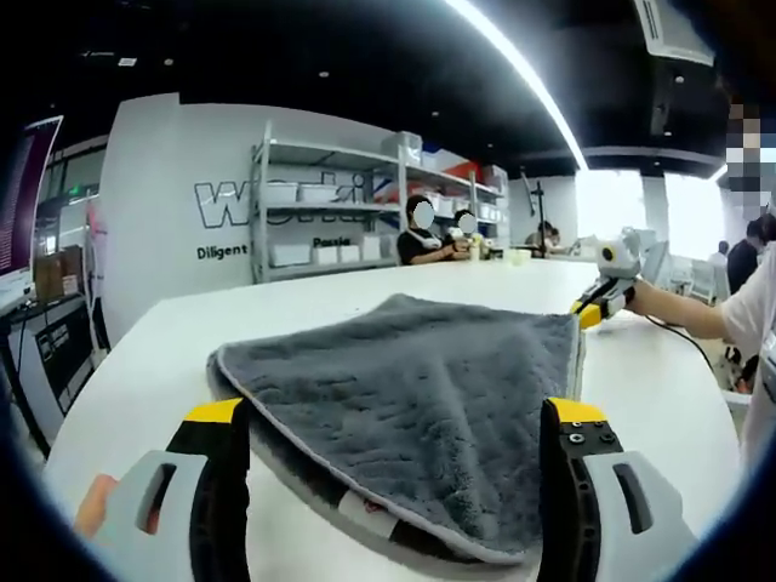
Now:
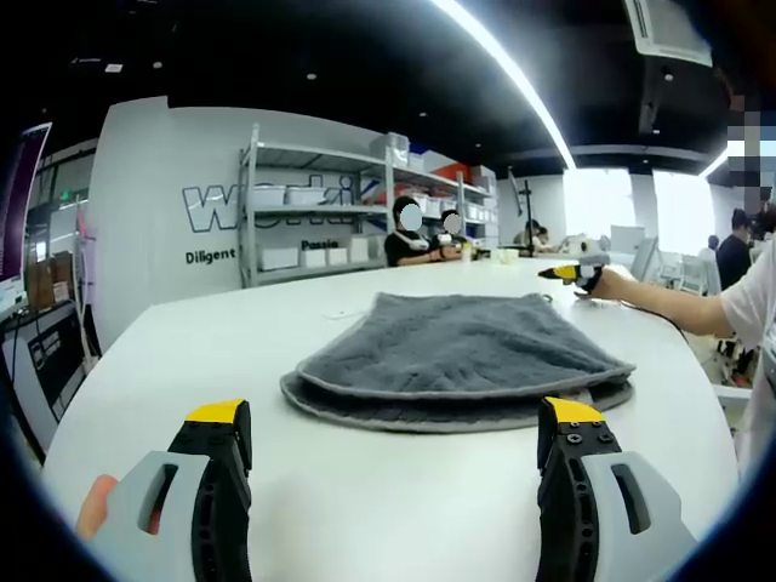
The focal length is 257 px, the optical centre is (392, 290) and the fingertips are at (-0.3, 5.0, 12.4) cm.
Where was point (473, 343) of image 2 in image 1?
[481, 346]
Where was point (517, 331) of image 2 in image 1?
[525, 335]
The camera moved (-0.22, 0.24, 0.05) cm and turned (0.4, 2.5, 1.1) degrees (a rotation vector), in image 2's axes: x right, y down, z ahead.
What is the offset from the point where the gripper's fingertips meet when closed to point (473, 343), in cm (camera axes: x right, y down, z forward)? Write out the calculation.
Match in image 1: (481, 346)
Lens distortion: small
Without the rotation = (481, 346) rotated by (-0.4, -2.5, -1.1) degrees = (470, 345)
Parallax in x = 470 - 473 = -3 px, too small to triangulate
Depth by eye ≈ 25.5 cm
Right of the camera ≈ 8.5 cm
Down from the camera ≈ 5.6 cm
From the fingertips = (right, down, depth) - fingertips = (8.5, 5.6, 25.5) - (-0.3, 5.0, 12.4) = (8.8, 0.6, 13.1) cm
Between the fingers? no
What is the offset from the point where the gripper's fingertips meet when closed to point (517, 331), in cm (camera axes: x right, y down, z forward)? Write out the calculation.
Match in image 1: (525, 335)
Lens distortion: too large to triangulate
Depth by eye ≈ 26.8 cm
Right of the camera ≈ 14.3 cm
Down from the camera ≈ 4.7 cm
From the fingertips = (right, down, depth) - fingertips = (14.3, 4.7, 26.8) - (-0.3, 5.0, 12.4) = (14.6, -0.3, 14.4) cm
Between the fingers? no
